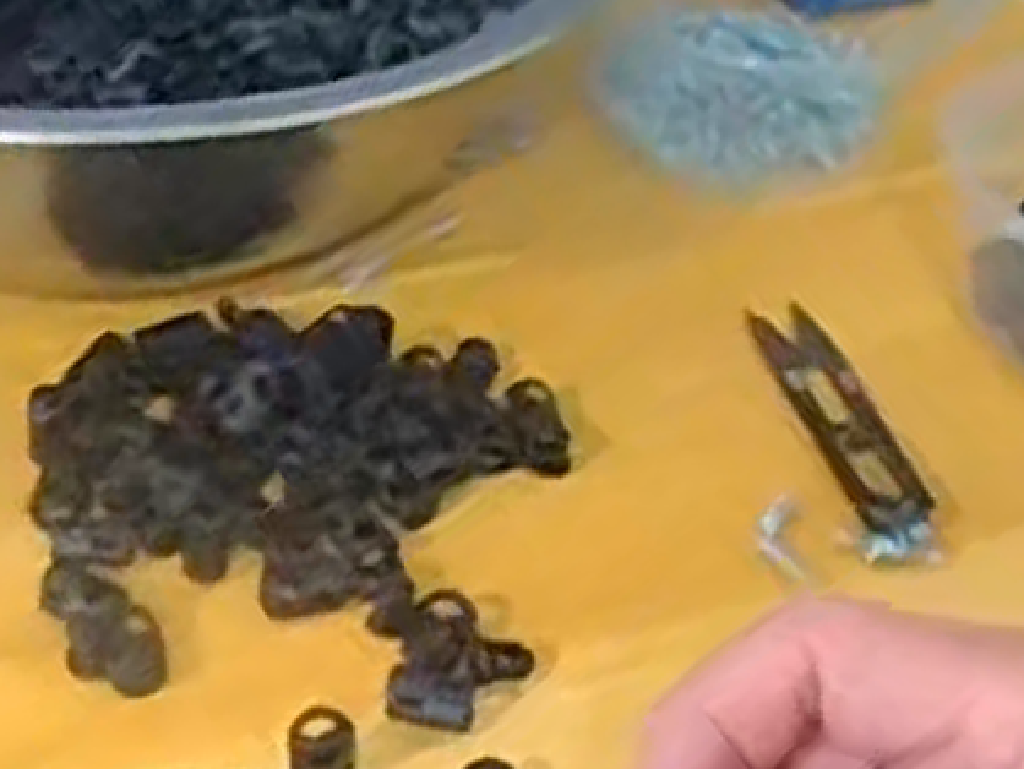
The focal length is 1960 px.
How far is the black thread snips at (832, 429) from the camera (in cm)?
52.3
